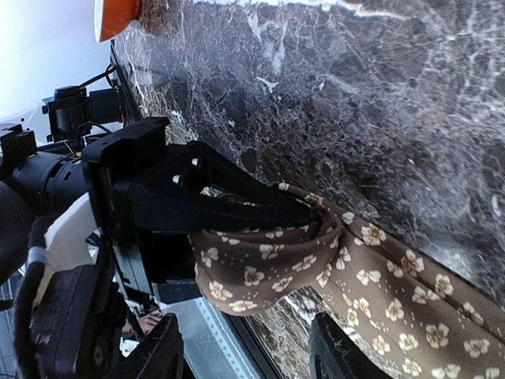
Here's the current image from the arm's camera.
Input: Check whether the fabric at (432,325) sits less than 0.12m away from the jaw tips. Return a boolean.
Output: true
